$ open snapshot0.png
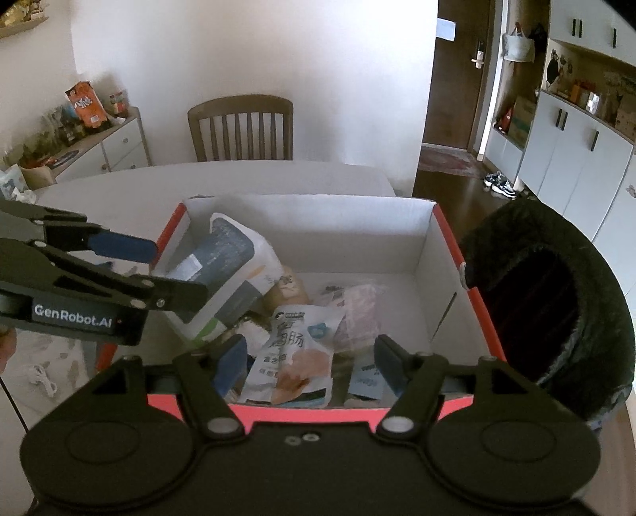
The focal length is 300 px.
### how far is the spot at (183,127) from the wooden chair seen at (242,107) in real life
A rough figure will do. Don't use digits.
thirty-one centimetres

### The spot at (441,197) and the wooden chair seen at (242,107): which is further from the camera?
the spot at (441,197)

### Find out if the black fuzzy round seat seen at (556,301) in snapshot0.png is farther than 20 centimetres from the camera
yes

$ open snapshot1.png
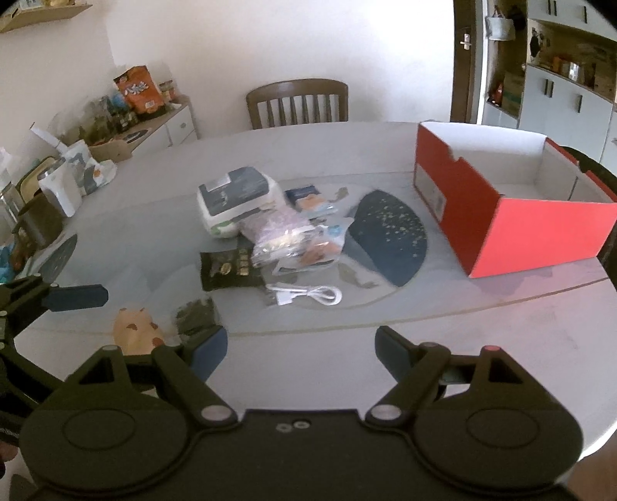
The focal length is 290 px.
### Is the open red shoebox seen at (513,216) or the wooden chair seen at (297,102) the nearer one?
the open red shoebox

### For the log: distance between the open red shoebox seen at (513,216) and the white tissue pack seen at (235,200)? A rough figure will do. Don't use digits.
thirty-three centimetres

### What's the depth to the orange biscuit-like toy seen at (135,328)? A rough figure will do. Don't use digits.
twenty-three centimetres

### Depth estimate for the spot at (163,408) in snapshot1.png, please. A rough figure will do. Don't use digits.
five centimetres

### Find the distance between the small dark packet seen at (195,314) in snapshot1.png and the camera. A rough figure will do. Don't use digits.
twenty-six centimetres

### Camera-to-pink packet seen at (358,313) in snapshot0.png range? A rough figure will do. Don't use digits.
twenty-three centimetres

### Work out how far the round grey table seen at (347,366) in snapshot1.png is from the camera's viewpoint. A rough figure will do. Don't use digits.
twenty-three centimetres

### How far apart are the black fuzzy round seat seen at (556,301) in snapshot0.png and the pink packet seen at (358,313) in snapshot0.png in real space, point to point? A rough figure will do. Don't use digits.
forty-one centimetres

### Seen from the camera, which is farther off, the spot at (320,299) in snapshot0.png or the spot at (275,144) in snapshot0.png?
the spot at (275,144) in snapshot0.png

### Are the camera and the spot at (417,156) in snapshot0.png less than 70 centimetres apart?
no

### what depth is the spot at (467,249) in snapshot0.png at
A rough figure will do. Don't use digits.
sixty-two centimetres

